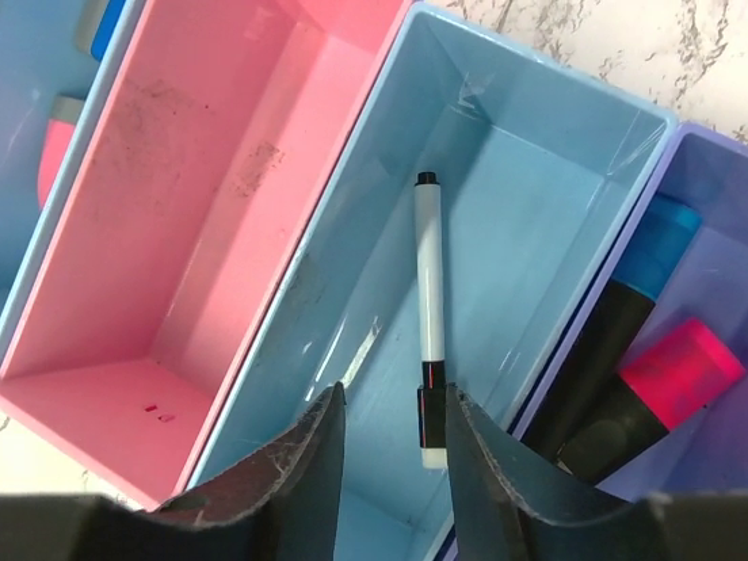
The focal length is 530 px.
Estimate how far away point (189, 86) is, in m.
0.178
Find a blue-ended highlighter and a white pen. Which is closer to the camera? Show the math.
Blue-ended highlighter: at (667, 229), depth ~ 17.5 cm
White pen: at (428, 209), depth ~ 20.0 cm
Compare the depths: 17.5 < 20.0
Closer: blue-ended highlighter
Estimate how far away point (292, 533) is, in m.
0.076
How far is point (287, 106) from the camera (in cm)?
21.6
